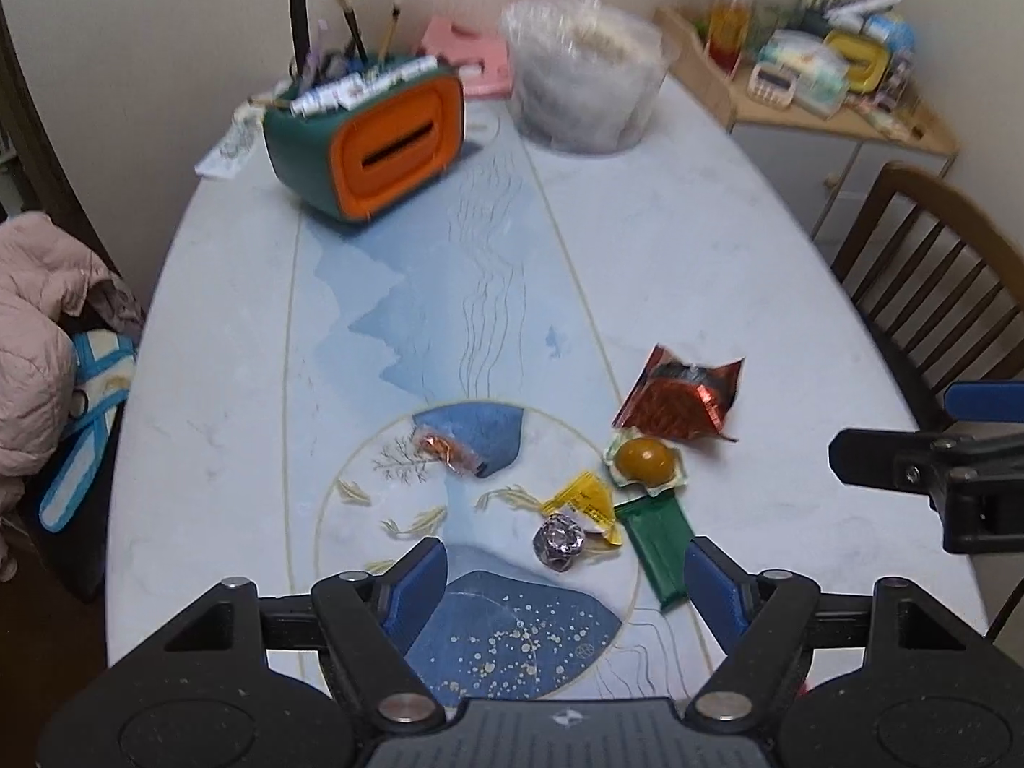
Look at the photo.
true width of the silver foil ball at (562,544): 3.3 centimetres
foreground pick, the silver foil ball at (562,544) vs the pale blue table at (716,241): the silver foil ball
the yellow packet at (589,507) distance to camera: 38.4 centimetres
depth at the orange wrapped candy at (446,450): 41.8 centimetres
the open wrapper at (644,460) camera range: 41.2 centimetres
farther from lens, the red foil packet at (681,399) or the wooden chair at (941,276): the wooden chair
